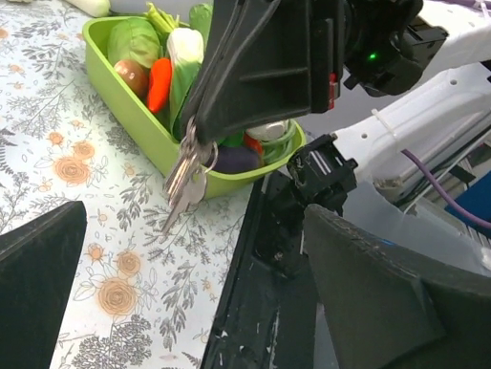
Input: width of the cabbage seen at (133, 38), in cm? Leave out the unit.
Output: 8.1
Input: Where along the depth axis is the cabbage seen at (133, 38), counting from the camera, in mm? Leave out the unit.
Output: 576
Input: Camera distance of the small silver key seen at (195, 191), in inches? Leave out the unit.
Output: 6.7
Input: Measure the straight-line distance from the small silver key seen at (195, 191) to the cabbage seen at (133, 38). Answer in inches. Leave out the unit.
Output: 18.3
